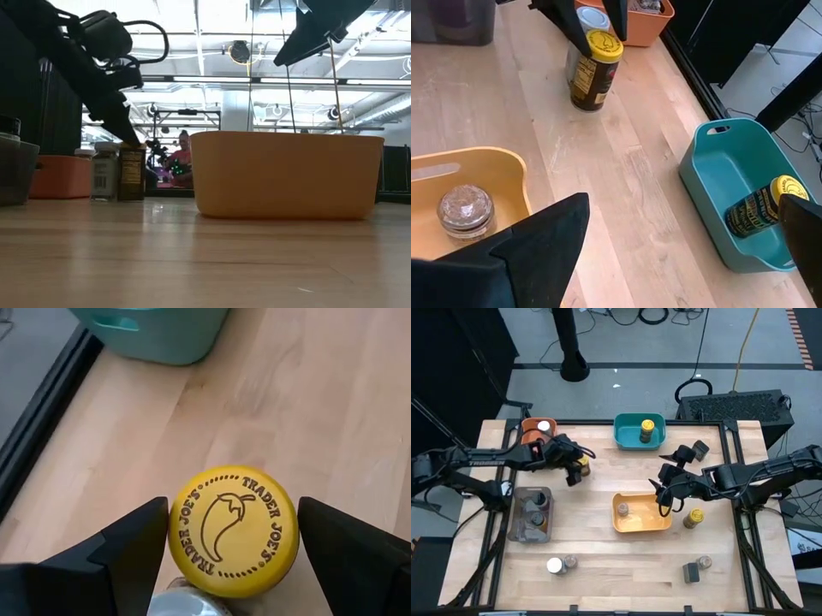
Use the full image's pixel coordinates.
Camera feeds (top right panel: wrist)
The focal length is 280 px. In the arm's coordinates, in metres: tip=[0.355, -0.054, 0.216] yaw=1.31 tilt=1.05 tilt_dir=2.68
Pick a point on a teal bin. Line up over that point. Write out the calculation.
Teal bin: at (724, 171)
Spot straight below the gripper: (594, 302)
Offset right in the image ≈ 0.181 m
Offset up in the image ≈ 0.202 m
Image right, in the arm's axes = (cos(yaw), sin(yaw)) = (cos(1.31), sin(1.31)) = (0.258, 0.966)
Image up, in the arm's axes = (-sin(yaw), cos(yaw)) = (-0.966, 0.258)
Move = offset right · image right + offset up · image up = 0.181 · (0.258, 0.966) + 0.202 · (-0.966, 0.258) = (-0.148, 0.227) m
Goal = tip + move = (0.355, -0.054) + (-0.148, 0.227) = (0.207, 0.173) m
Distance to move = √((-0.148)² + 0.227²) = 0.271 m
Lined up before the move (within 0.02 m)? 0.271 ≥ 0.02, so no
